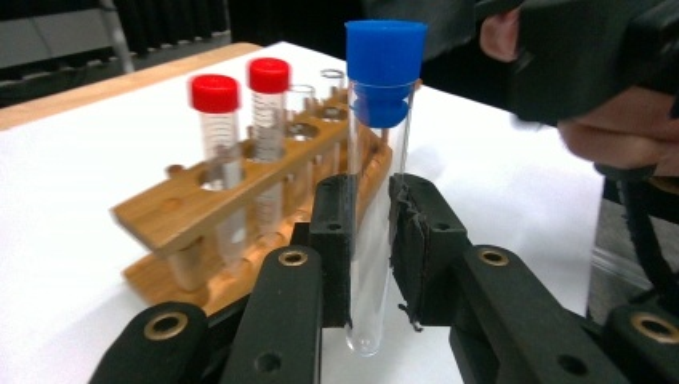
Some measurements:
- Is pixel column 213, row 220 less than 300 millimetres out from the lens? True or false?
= True
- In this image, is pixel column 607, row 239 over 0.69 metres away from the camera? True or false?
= True
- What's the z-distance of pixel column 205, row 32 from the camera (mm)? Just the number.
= 2354
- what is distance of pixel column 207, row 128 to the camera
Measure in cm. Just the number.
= 15.1
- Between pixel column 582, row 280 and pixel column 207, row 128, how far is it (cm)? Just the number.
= 27.0
